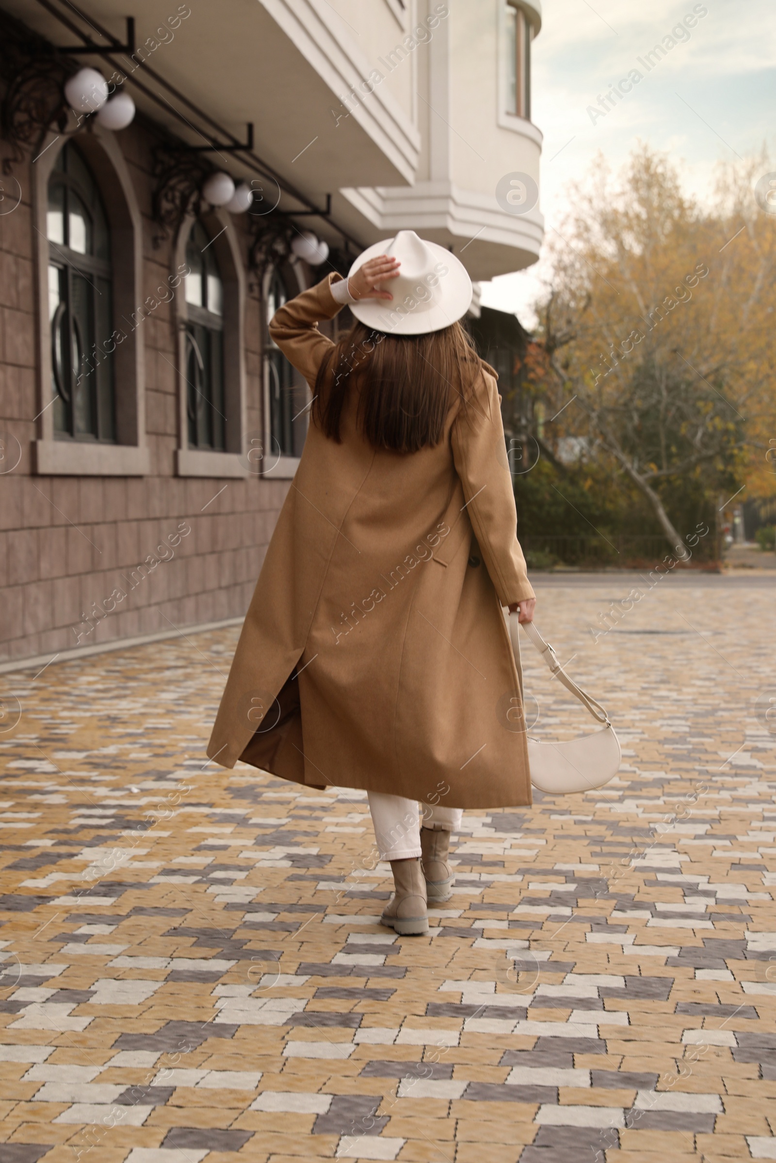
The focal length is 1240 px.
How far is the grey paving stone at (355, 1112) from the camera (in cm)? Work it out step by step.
Endpoints: (315, 1120), (388, 1119)
Physical size ≈ 13.4 cm
Size in the image = √((388 − 315)² + (1120 − 1119)²) = 73 px
Depth = focal length × physical size / size in the image = 1240 × 13.4 / 73 = 227.6 cm
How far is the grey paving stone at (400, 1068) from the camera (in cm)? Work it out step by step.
Endpoints: (362, 1068), (453, 1071)
Physical size ≈ 18.1 cm
Size in the image = √((453 − 362)² + (1071 − 1068)²) = 91 px
Depth = focal length × physical size / size in the image = 1240 × 18.1 / 91 = 246.6 cm
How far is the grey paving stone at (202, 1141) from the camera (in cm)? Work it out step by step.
Endpoints: (164, 1137), (246, 1141)
Physical size ≈ 14.4 cm
Size in the image = √((246 − 164)² + (1141 − 1137)²) = 82 px
Depth = focal length × physical size / size in the image = 1240 × 14.4 / 82 = 217.8 cm
